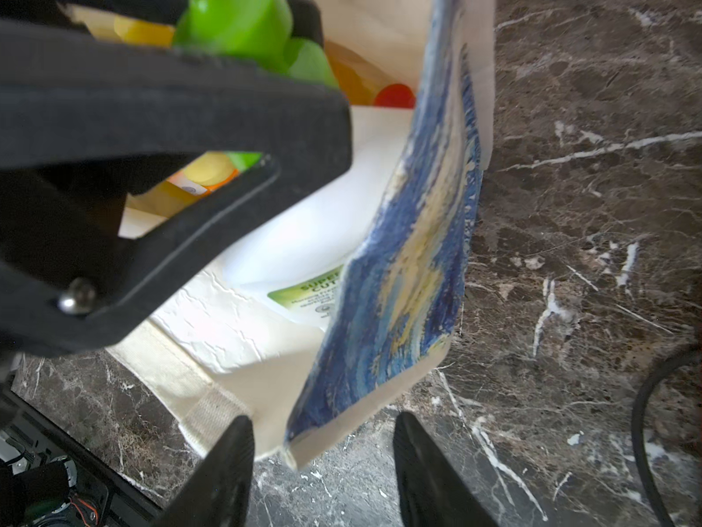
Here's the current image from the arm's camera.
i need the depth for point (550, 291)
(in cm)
30.3 cm

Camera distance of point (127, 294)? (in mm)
62 mm

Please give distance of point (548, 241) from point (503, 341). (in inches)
4.0 in

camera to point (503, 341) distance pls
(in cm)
30.6 cm

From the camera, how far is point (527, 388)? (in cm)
29.4 cm

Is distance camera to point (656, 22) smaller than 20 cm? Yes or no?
no

